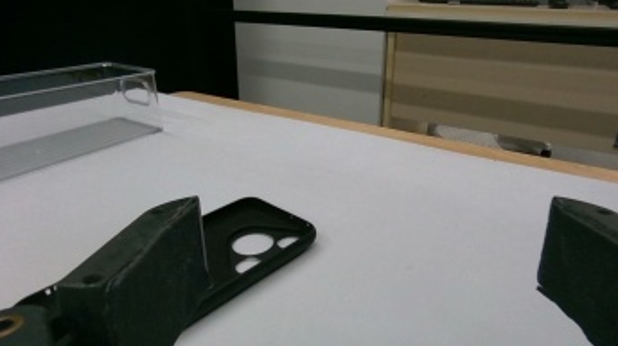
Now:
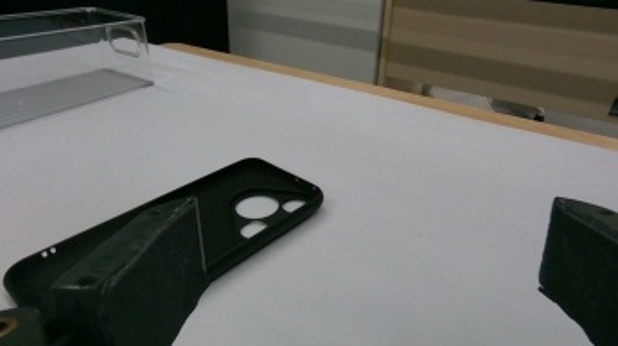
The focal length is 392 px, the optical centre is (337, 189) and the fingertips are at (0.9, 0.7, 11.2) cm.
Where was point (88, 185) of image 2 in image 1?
[95, 226]
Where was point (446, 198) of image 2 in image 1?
[440, 231]
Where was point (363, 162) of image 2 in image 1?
[358, 199]
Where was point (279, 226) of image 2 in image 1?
[272, 261]
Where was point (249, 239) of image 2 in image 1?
[243, 273]
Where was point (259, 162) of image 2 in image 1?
[257, 201]
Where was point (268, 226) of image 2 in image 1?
[262, 261]
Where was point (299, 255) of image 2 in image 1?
[290, 289]
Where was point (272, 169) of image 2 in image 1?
[268, 208]
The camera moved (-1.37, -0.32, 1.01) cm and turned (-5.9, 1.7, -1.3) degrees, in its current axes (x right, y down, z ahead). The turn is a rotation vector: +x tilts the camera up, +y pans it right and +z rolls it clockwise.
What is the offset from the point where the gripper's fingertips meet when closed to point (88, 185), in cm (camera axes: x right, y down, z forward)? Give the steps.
Same point in image 1: (95, 226)
Lens distortion: small
Corrected for the turn = (95, 226) rotated by (5.9, -1.7, 1.3) degrees = (79, 180)
Parallax in x = 79 − 88 = -9 px, too small to triangulate
Depth ≈ 27.6 cm
Right of the camera = (x − centre x) × depth / focal length = (88 − 337) × 27.6 / 392 = -17.5 cm
Down from the camera = (y − centre y) × depth / focal length = (185 − 189) × 27.6 / 392 = -0.3 cm
Offset = (right, down, depth) − fingertips = (-17.5, -0.3, 27.6) − (0.9, 0.7, 11.2) = (-18.4, -1.0, 16.4) cm
If I closed now, would that point be between the fingertips? no
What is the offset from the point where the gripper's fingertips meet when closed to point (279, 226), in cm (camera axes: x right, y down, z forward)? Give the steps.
Same point in image 1: (272, 261)
Lens distortion: small
Corrected for the turn = (272, 261) rotated by (5.9, -1.7, 1.3) degrees = (260, 219)
Parallax in x = 260 − 279 = -19 px
Pixels from centre = 260 − 337 = -77 px
Depth = (focal length × move right − pixels from centre × move ahead) / parallax = (392 × (-1.37) − (-77) × 1.01) / (-19) = (-537.04 − (-77.77)) / (-19) = -459.27 / (-19) = 24.2 cm
Right of the camera = (x − centre x) × depth / focal length = (279 − 337) × 24.2 / 392 = -3.6 cm
Down from the camera = (y − centre y) × depth / focal length = (226 − 189) × 24.2 / 392 = 2.3 cm
Offset = (right, down, depth) − fingertips = (-3.6, 2.3, 24.2) − (0.9, 0.7, 11.2) = (-4.5, 1.6, 13.0) cm
If I closed now, would that point be between the fingertips? no
